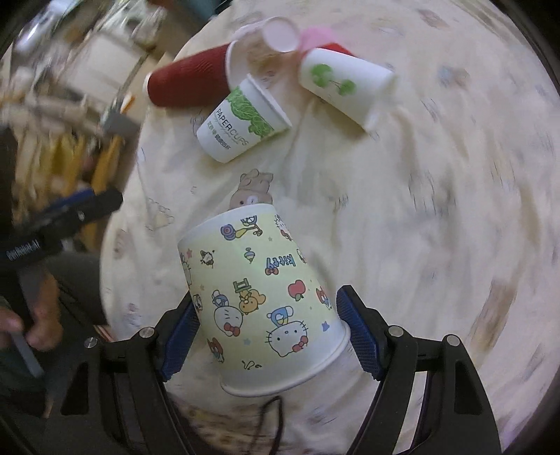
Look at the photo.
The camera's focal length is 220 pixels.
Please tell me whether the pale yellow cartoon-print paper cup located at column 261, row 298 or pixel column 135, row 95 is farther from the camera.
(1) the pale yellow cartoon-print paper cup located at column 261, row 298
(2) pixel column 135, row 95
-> 2
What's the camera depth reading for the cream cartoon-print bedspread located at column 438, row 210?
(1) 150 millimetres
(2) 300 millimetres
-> 1
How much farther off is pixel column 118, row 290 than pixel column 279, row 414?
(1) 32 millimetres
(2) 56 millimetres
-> 2
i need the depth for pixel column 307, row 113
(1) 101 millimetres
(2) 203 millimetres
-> 2
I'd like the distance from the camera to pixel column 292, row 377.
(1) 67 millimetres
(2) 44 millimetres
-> 1
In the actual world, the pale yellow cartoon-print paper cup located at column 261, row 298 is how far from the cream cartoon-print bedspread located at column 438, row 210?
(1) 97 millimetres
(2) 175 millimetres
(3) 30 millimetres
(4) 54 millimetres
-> 2
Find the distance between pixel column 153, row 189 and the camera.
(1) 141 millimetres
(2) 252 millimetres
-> 2
